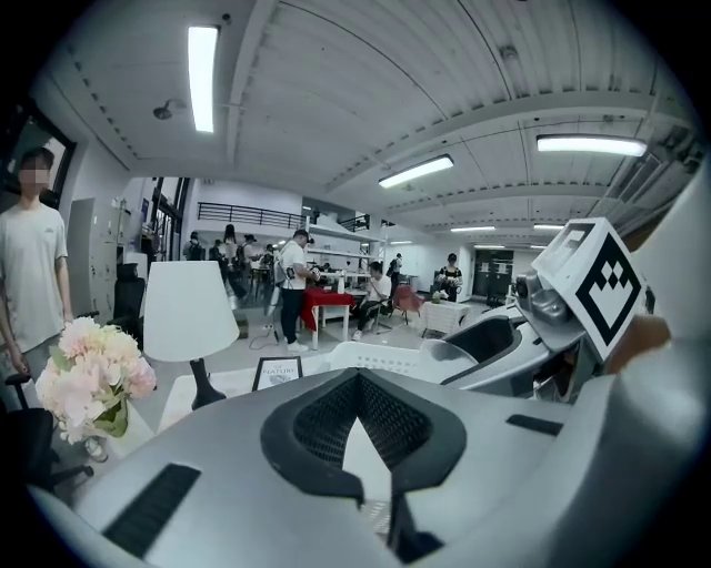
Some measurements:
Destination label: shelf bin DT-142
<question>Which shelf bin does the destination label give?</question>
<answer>The destination label gives shelf bin DT-142.</answer>
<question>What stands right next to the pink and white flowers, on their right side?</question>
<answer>A lamp with a white shade</answer>
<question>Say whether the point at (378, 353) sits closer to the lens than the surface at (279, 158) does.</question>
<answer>Yes.</answer>
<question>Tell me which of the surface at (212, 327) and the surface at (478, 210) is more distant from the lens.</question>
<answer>surface at (478, 210)</answer>
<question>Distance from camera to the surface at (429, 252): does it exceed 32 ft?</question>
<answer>No.</answer>
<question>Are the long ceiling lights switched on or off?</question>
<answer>Switched on</answer>
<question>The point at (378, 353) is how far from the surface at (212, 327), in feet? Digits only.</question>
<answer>1.1</answer>
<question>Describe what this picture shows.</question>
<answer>A wide fisheye view of a large indoor workspace shows a grey gripper in front, flowers and a white-shaded lamp nearby, and several people around tables in the background.</answer>
